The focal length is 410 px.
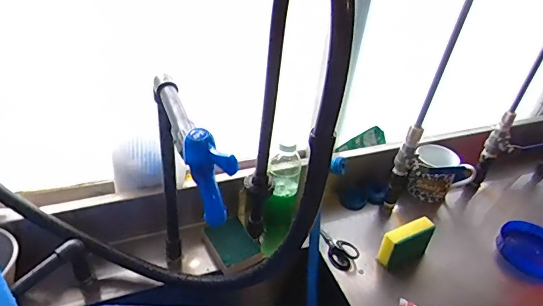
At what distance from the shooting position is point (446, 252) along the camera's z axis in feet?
2.649

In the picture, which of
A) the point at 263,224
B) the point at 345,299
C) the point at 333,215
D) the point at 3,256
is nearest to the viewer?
the point at 3,256

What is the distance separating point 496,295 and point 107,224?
69.8cm

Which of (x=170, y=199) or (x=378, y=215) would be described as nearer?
(x=170, y=199)

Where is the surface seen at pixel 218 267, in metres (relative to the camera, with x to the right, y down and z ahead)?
(-0.095, 0.206, 0.727)

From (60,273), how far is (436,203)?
74.9 centimetres

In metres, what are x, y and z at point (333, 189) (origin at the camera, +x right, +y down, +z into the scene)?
(0.138, 0.081, 0.895)

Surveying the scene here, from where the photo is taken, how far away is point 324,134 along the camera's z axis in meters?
0.393

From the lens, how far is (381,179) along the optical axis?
0.888 meters

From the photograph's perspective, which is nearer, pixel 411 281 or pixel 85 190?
pixel 411 281

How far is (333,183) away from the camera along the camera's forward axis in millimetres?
897

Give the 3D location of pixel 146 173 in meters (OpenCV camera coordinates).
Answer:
(-0.214, 0.035, 0.696)

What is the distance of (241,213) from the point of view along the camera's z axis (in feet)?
2.680

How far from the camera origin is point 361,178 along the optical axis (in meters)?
0.888

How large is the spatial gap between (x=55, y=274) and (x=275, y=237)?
38.8cm

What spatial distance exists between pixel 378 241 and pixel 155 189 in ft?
1.453

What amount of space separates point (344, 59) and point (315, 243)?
0.482 metres

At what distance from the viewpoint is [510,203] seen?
94.5 cm

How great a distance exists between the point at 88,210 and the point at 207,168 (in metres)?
0.413

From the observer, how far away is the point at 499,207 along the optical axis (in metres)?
0.947

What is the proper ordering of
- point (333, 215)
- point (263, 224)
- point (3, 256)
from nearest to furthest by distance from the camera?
point (3, 256) → point (263, 224) → point (333, 215)

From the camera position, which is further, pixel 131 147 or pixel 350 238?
pixel 350 238

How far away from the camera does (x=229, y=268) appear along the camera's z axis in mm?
696
